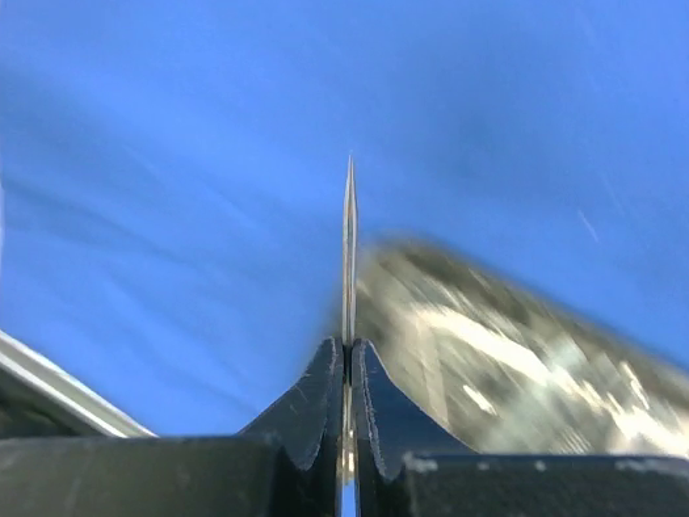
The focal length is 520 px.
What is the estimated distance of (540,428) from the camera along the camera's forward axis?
27.1 centimetres

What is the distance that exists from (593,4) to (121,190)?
0.880ft

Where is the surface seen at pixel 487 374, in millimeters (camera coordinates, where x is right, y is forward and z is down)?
(77, 273, 63)

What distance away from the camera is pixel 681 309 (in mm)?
224

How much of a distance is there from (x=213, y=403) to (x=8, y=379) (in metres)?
0.21

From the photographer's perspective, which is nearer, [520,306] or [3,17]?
[520,306]

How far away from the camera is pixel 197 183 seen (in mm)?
298

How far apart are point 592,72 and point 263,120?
154mm

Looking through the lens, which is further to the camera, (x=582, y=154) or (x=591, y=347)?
(x=591, y=347)

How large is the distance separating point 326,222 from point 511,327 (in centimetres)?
11.0

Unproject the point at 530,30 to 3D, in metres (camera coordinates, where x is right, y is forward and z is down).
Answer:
(0.076, 0.214, -0.093)

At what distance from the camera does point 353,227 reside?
26.6cm

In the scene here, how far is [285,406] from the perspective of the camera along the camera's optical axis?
92 mm

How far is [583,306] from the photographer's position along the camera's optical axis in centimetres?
24.0

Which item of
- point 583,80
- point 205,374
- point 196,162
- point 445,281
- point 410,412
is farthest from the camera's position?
point 205,374

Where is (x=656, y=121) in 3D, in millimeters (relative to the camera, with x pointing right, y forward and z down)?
(126, 207, -55)

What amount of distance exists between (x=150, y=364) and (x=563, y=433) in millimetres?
275

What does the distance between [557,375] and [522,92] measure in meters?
0.14

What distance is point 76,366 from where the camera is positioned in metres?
0.40

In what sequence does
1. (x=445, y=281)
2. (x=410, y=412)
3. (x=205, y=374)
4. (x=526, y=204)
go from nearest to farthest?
(x=410, y=412) < (x=526, y=204) < (x=445, y=281) < (x=205, y=374)

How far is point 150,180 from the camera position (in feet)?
1.01

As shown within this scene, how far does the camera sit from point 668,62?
20.1 centimetres

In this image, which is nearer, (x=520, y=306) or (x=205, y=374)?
(x=520, y=306)
